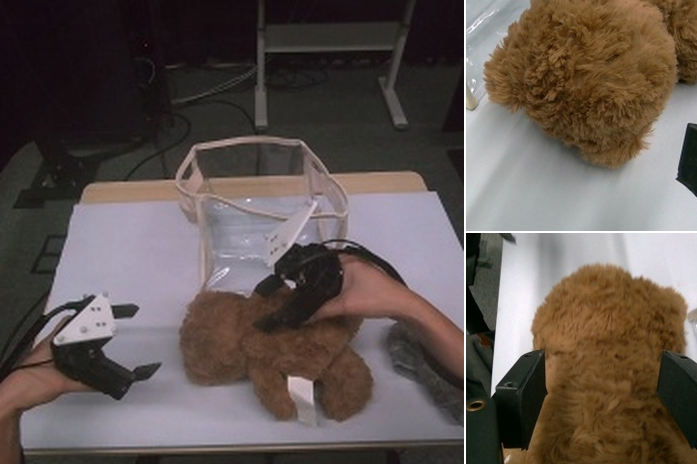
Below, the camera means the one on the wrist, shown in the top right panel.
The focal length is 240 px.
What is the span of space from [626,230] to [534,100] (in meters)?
0.118

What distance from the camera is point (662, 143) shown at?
0.229 m

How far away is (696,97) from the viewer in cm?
26.0

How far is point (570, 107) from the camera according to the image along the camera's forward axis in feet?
0.502

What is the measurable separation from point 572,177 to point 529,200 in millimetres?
41

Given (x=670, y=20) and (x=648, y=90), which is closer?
(x=648, y=90)

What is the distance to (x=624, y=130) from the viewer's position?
0.173 meters

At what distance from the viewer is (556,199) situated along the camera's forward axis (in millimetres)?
198

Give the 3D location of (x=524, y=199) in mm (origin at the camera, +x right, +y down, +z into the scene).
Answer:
(-48, 70, 197)

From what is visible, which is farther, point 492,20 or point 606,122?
point 492,20

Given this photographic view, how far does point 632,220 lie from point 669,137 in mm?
83

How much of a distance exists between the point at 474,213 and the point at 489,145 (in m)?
0.064

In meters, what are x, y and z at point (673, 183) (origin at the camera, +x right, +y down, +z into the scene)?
(0.074, 0.055, 0.208)

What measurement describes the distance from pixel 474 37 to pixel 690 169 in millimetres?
324

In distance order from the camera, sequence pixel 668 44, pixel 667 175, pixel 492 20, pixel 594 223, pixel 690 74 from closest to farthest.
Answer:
1. pixel 668 44
2. pixel 594 223
3. pixel 667 175
4. pixel 690 74
5. pixel 492 20

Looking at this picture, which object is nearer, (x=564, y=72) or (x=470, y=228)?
(x=564, y=72)

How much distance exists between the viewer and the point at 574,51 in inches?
5.59

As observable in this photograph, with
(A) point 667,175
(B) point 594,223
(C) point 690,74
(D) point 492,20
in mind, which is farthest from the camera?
(D) point 492,20

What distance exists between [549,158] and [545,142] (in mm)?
18

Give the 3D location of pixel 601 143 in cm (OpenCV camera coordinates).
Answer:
(1.3, 2.0, 17.4)

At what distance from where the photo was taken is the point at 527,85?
0.533 feet

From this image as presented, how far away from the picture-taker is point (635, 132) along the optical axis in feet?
0.577

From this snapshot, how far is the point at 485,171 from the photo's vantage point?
8.29 inches
